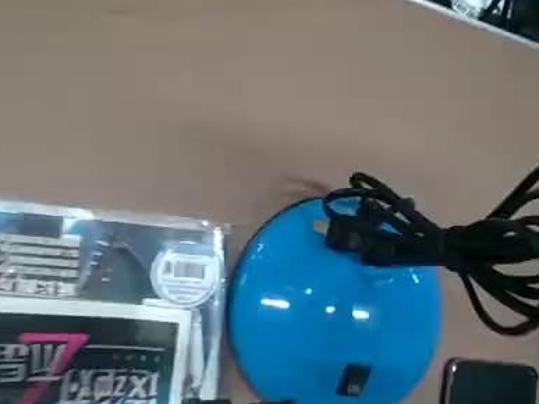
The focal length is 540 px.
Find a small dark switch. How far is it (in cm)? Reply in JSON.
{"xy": [353, 381], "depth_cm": 29.6}
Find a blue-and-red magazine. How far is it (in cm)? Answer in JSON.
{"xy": [4, 337], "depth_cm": 23.8}
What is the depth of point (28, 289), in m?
0.266
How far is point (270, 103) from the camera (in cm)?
31.7
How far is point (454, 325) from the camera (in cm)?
36.1
